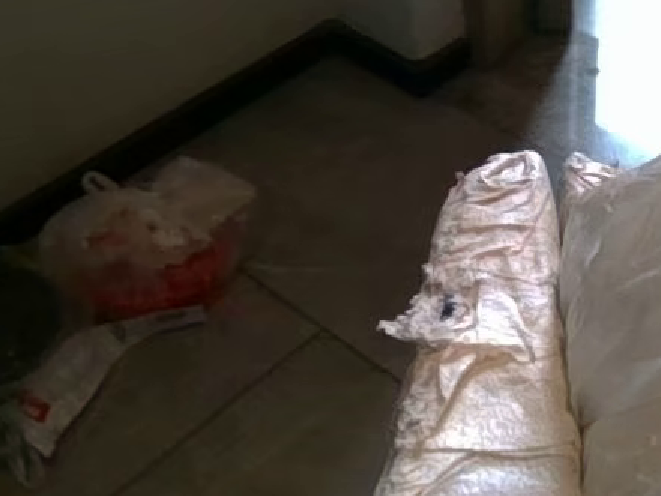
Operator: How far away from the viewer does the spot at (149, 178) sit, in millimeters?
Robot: Its depth is about 1252 mm.
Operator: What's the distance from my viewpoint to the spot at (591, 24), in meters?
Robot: Looks like 1.409 m.
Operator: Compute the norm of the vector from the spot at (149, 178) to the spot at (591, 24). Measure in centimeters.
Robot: Estimated: 67.4 cm.
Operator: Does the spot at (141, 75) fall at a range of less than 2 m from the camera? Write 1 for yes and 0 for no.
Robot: 1
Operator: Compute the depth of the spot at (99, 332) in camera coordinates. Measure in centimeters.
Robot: I'd say 102.0 cm.
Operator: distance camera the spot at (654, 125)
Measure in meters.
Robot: I'd say 1.205 m.
